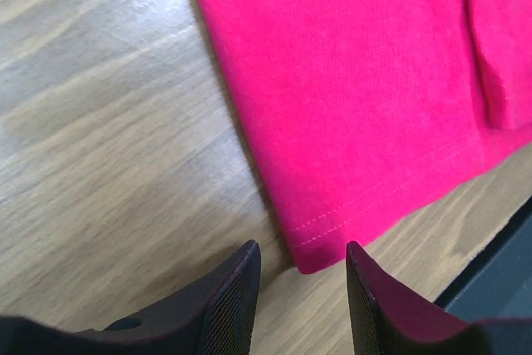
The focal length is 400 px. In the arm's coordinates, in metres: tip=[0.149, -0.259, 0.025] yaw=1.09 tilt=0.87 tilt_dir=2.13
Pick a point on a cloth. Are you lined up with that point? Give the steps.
Cloth: pixel (388, 75)
Where the gripper would land if it went straight down: (289, 243)
Error right in the picture ≈ 0.048 m
Error up in the picture ≈ 0.068 m
Picture right, in the arm's axes = (cos(yaw), sin(yaw)) = (cos(1.09), sin(1.09)) = (0.462, 0.887)
Picture up, in the arm's axes = (-sin(yaw), cos(yaw)) = (-0.887, 0.462)
Move = error right × picture right + error up × picture up = 0.048 × (0.462, 0.887) + 0.068 × (-0.887, 0.462) = (-0.038, 0.074) m
Goal = tip + move = (0.149, -0.259) + (-0.038, 0.074) = (0.111, -0.185) m
Length of the move = √((-0.038)² + 0.074²) = 0.083 m
Lined up (within 0.02 m)? 0.083 ≥ 0.02, so no
